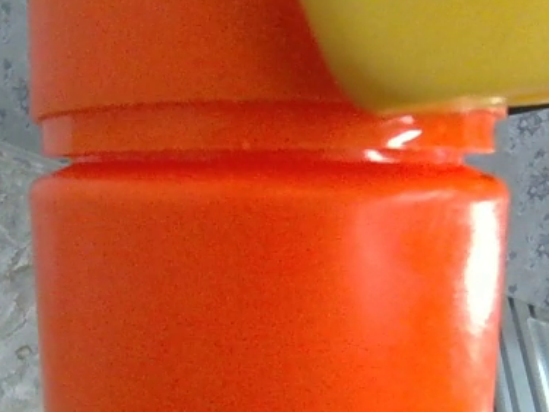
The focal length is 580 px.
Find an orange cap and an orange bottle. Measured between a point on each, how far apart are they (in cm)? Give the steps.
Orange cap: at (162, 5), depth ≈ 4.4 cm
Orange bottle: at (269, 259), depth ≈ 4.6 cm
Gap in the image plane ≈ 2.1 cm
Depth gap = 4.6 − 4.4 = 0.2 cm
Straight-line distance = √(gap in the image plane² + depth gap²) = √(2.1² + 0.2²) = 2.1 cm
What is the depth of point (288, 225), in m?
0.045
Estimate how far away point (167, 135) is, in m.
0.048
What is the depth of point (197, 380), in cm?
4.9
